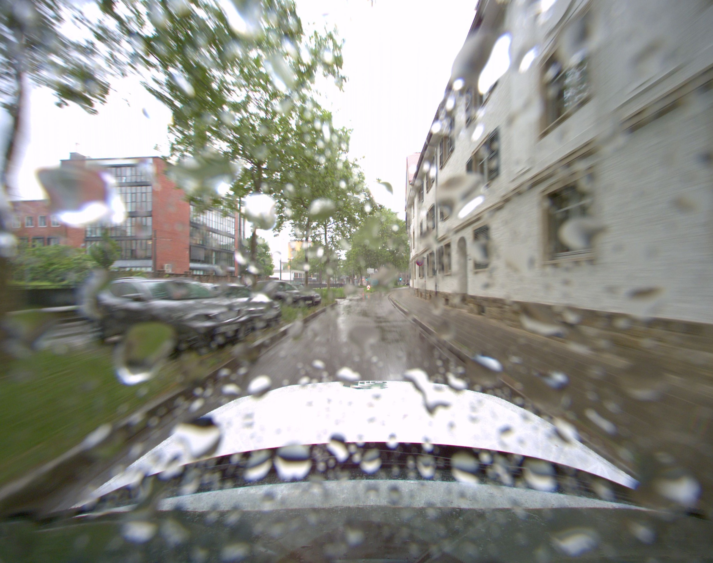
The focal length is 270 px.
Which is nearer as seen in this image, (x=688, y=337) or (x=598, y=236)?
(x=688, y=337)

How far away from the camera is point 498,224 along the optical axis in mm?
8597

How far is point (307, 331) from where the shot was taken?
7.56 meters

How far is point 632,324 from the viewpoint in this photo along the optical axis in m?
4.12

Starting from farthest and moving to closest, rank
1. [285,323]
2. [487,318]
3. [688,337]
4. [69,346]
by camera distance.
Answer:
[487,318] → [285,323] → [69,346] → [688,337]

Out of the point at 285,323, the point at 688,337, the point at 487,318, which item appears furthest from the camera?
the point at 487,318

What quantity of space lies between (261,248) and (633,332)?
2374 inches

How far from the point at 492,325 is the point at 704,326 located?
4246 millimetres

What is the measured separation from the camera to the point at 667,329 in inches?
144

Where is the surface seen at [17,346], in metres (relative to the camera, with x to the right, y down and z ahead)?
(-4.77, 0.92, 3.70)

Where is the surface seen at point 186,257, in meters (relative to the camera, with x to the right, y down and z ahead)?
(-26.17, -3.22, 39.81)

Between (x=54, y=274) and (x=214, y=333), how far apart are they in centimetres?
2967

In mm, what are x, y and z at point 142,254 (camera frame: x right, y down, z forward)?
(-30943, -3603, 37629)

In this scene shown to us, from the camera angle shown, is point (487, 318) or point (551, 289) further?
point (487, 318)

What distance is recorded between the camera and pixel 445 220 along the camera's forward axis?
14278mm

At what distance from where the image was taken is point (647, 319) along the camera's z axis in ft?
12.8

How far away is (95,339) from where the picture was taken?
14.9 ft

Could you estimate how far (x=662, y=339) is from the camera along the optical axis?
3708 mm

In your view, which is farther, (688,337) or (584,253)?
(584,253)

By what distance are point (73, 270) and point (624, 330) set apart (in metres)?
35.6

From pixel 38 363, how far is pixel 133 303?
1780 mm

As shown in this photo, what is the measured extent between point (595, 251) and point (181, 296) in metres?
7.79

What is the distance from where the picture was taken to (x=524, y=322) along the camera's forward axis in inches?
271
